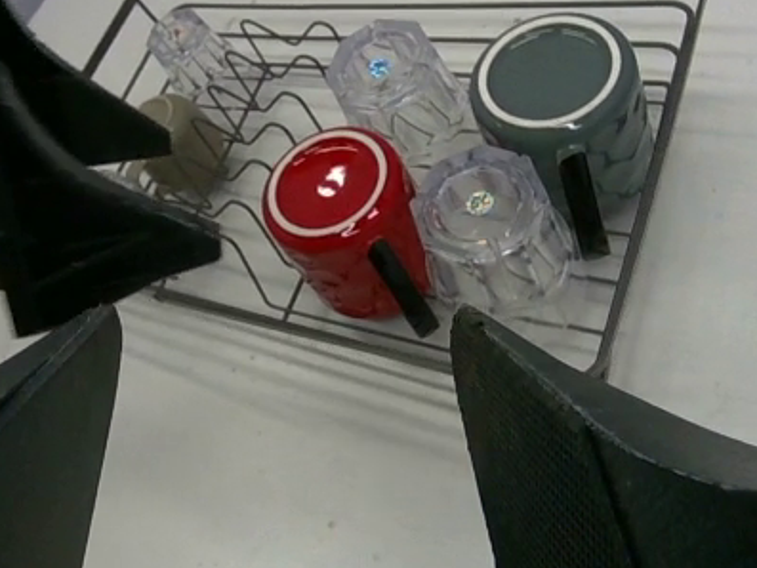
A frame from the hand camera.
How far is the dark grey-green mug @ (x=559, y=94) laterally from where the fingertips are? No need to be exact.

right by 14 centimeters

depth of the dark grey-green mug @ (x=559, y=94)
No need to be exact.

37 centimeters

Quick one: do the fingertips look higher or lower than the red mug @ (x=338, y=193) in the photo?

lower

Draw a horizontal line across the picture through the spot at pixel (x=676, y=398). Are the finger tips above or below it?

above

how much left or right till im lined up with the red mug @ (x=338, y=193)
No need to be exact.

right by 3 centimeters

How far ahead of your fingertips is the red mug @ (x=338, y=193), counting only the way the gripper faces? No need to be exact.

18 centimeters

